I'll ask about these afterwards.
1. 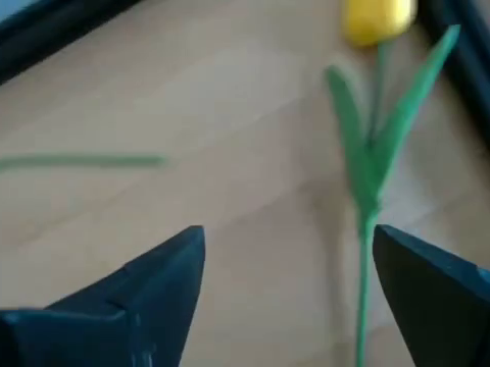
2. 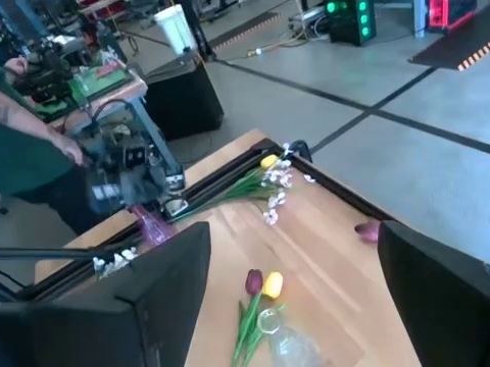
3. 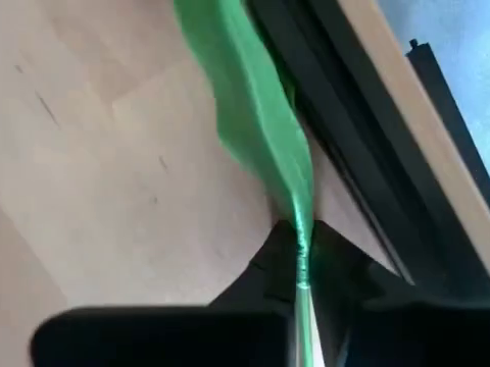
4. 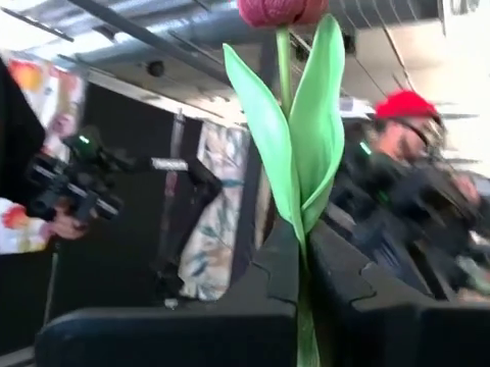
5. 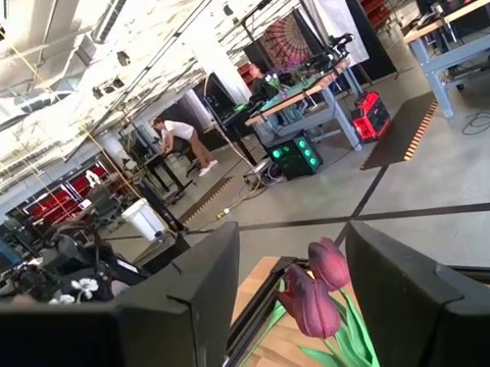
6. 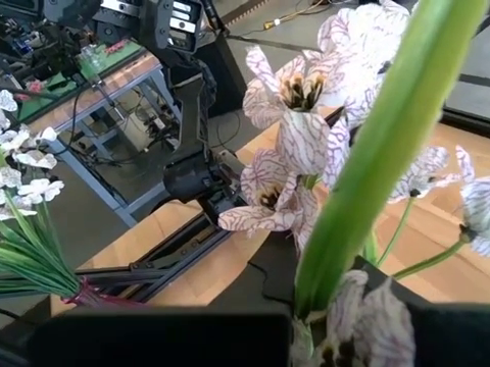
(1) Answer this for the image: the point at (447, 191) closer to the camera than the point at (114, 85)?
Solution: yes
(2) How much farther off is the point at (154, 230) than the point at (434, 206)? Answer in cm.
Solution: The depth gap between the point at (434, 206) and the farther point at (154, 230) is 20.3 cm.
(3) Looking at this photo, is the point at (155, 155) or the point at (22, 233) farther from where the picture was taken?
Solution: Of the point at (155, 155) and the point at (22, 233), the one farther from the camera is the point at (155, 155).
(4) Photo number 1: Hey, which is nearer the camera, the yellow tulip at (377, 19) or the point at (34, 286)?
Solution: Measured from the camera, the closer of the yellow tulip at (377, 19) and the point at (34, 286) is the yellow tulip at (377, 19).
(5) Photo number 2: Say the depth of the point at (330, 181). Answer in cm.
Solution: Relative to the camera, the point at (330, 181) sits at a depth of 75.9 cm.
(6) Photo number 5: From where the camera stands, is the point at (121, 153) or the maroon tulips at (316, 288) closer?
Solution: The nearer to the camera, of the point at (121, 153) and the maroon tulips at (316, 288), is the maroon tulips at (316, 288).
